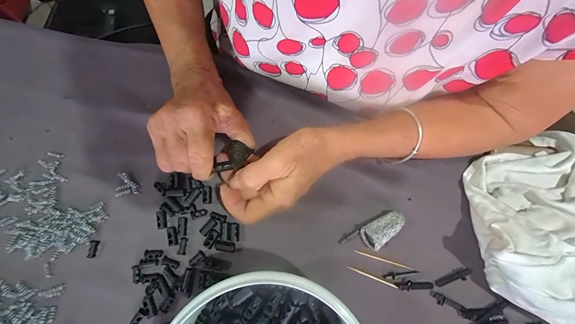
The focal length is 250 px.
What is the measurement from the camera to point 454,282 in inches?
10.03

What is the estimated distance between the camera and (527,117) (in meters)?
0.225

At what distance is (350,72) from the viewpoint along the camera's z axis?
0.232 meters

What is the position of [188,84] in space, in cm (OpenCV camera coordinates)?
(-10.0, -7.8, 25.3)

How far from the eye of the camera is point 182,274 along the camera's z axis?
25.5 centimetres

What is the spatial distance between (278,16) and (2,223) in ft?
1.109

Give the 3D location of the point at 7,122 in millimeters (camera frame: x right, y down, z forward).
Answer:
(-317, -45, 286)

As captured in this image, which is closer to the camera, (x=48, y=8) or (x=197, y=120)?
(x=197, y=120)

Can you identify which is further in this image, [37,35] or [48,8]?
[48,8]

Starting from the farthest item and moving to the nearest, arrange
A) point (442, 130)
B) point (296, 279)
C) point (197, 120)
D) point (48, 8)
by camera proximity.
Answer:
point (48, 8), point (442, 130), point (197, 120), point (296, 279)

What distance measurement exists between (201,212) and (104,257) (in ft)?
0.339

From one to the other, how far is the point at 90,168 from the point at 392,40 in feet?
1.064

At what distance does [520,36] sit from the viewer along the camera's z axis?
175 millimetres

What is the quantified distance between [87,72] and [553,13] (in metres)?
0.449

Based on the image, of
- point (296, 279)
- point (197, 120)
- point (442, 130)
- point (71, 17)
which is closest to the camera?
point (296, 279)

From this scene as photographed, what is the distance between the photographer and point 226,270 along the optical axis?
256 millimetres

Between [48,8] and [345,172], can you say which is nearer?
[345,172]

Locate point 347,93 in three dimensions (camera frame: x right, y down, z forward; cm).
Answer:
(6.1, -6.9, 25.4)

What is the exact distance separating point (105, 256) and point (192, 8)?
0.277 m

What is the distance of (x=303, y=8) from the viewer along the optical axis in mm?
190

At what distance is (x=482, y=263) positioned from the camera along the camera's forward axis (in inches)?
10.06

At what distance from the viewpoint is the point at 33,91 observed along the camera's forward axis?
294 mm

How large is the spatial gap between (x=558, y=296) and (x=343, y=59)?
27.3cm
